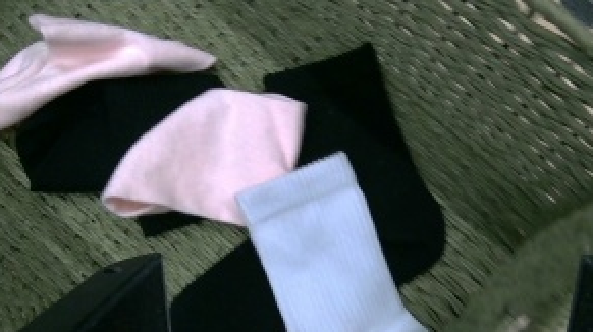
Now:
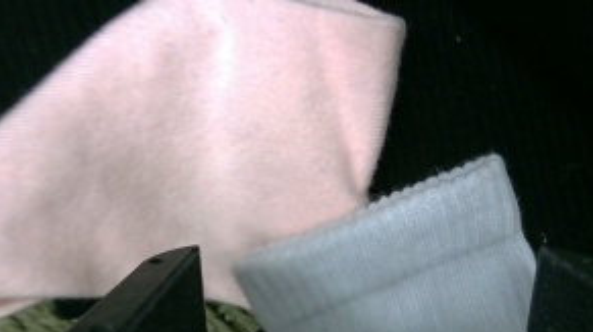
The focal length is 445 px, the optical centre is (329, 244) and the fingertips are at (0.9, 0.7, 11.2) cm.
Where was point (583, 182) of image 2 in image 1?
[386, 168]
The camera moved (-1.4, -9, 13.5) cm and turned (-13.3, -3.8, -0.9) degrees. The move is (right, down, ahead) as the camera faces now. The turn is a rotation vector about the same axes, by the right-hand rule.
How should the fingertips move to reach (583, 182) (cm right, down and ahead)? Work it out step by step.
Match in image 1: (386, 168)
Lens distortion: small
With the camera's turn undone = (386, 168) rotated by (13.3, 3.8, 0.9) degrees = (424, 55)
Shift in x = 424 - 583 = -159 px
Pixels from centre = 424 - 329 = 95 px
Depth = (focal length × move right - pixels from centre × move ahead) / shift = (445 × (-1.4) - 95 × 13.5) / (-159) = (-623 - 1282.5) / (-159) = -1905.5 / (-159) = 12.0 cm
Right of the camera = (x - centre x) × depth / focal length = (583 - 329) × 12.0 / 445 = 6.8 cm
Down from the camera = (y - centre y) × depth / focal length = (182 - 244) × 12.0 / 445 = -1.7 cm
From the fingertips = (right, down, depth) - fingertips = (6.8, -1.7, 12.0) - (0.9, 0.7, 11.2) = (5.9, -2.4, 0.8) cm
Is that point where the fingertips would close? no
